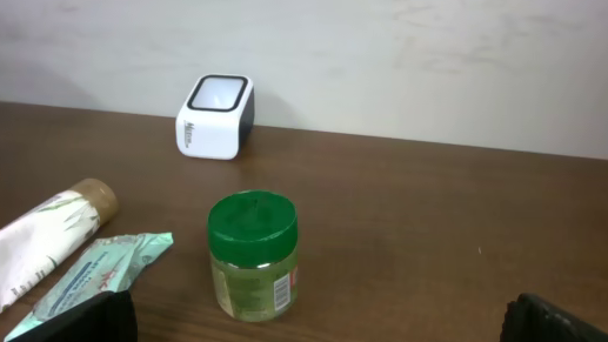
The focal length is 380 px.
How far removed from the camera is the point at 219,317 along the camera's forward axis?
30.4 centimetres

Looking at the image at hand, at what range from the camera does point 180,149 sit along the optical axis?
1.879ft

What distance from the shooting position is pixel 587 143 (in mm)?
559

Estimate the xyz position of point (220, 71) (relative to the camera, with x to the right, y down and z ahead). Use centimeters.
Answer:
(-13.7, -16.4, 63.0)

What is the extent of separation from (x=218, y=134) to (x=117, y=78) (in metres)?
0.28

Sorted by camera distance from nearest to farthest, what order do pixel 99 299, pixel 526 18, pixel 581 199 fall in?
pixel 99 299, pixel 581 199, pixel 526 18

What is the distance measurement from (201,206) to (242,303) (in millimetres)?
182

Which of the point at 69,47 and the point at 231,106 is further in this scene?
the point at 69,47

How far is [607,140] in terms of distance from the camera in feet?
1.81

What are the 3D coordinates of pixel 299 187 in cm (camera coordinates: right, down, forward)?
(-0.6, 2.1, 48.3)

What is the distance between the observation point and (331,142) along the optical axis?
60.0 centimetres

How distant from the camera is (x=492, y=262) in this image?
362 mm

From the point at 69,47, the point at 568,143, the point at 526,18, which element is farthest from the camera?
the point at 69,47

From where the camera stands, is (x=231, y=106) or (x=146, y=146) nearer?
(x=231, y=106)

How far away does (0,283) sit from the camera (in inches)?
11.88

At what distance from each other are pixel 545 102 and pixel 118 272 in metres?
0.58

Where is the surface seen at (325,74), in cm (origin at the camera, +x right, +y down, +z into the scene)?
(3.3, -15.0, 59.7)

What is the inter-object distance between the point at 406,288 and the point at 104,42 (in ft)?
2.04

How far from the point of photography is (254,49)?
1.973 ft

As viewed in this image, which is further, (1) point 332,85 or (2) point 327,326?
(1) point 332,85

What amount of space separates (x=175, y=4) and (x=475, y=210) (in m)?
0.53

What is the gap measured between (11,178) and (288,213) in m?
0.42

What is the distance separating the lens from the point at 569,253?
375 mm
